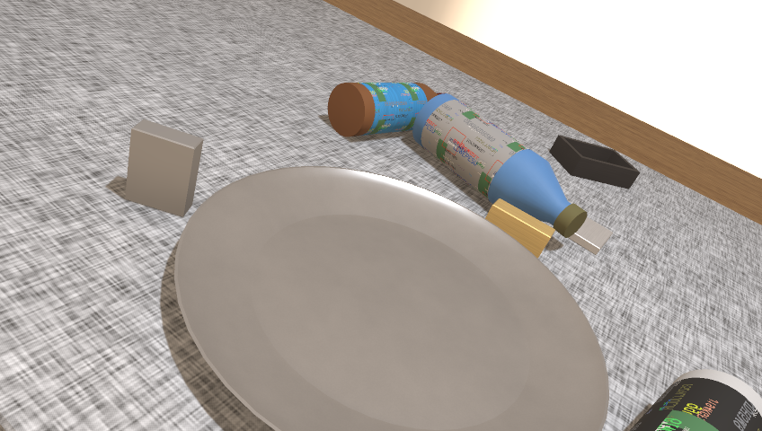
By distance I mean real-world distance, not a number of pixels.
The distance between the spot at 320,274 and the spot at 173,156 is 119mm.
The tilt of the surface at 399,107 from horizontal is 60 deg.
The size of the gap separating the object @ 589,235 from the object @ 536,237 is 68mm.
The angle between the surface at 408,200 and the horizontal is 21 deg.
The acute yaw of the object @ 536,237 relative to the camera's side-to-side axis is 31 deg.
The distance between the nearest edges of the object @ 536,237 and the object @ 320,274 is 15mm.
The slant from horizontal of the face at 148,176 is 90 deg.
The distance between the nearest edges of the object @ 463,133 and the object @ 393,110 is 10mm.
